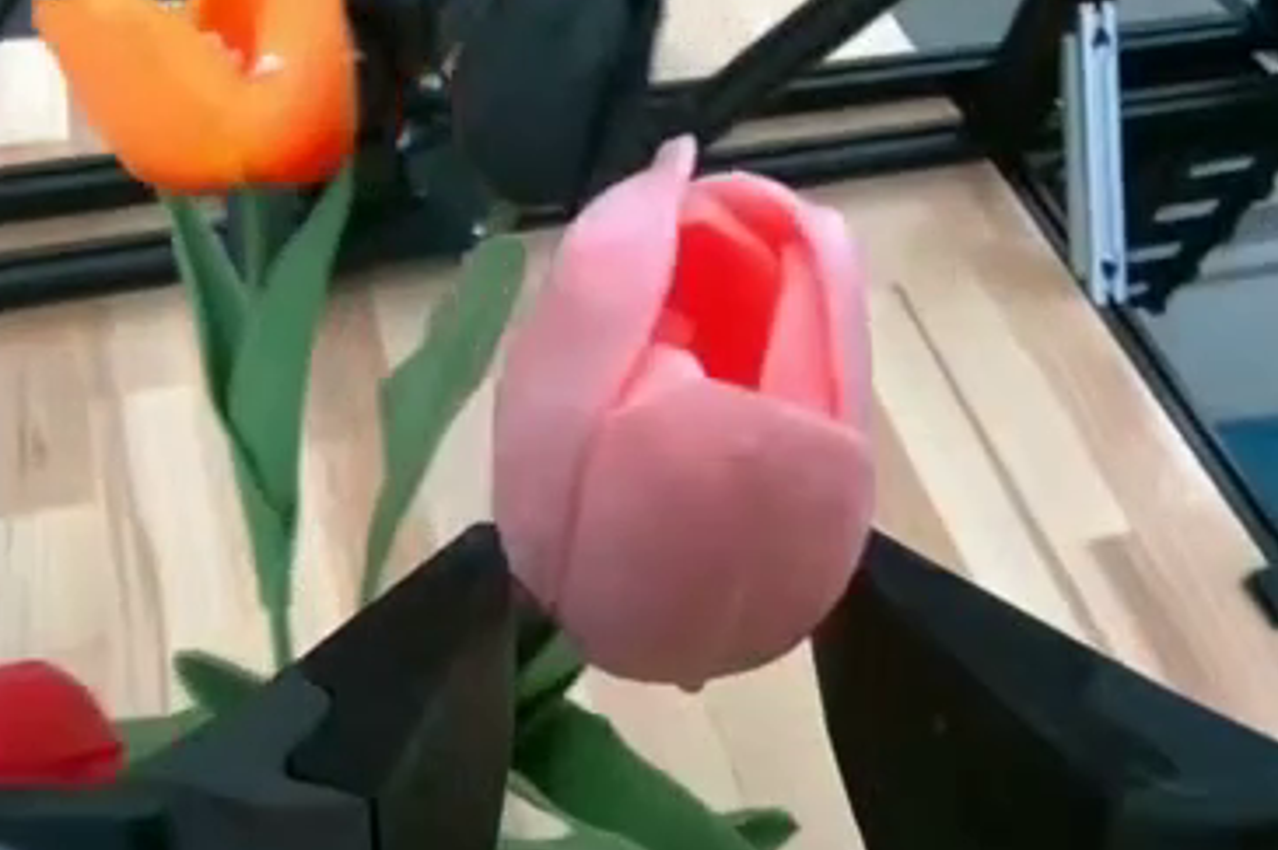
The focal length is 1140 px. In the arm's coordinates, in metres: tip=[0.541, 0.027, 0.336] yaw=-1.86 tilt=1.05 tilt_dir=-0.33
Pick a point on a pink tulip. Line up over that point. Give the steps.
Pink tulip: at (688, 418)
Where the gripper would land: (675, 571)
Error right in the picture ≈ -0.003 m
Error up in the picture ≈ -0.003 m
Picture right, in the arm's axes = (cos(yaw), sin(yaw)) = (cos(-1.86), sin(-1.86)) = (-0.285, -0.958)
Picture up, in the arm's axes = (-sin(yaw), cos(yaw)) = (0.958, -0.285)
Move = error right × picture right + error up × picture up = -0.003 × (-0.285, -0.958) + (-0.003) × (0.958, -0.285) = (-0.002, 0.004) m
Goal = tip + move = (0.541, 0.027) + (-0.002, 0.004) = (0.539, 0.031) m
Length of the move = √((-0.002)² + 0.004²) = 0.004 m
Lined up before moving (within 0.02 m)? 0.004 < 0.02, so yes
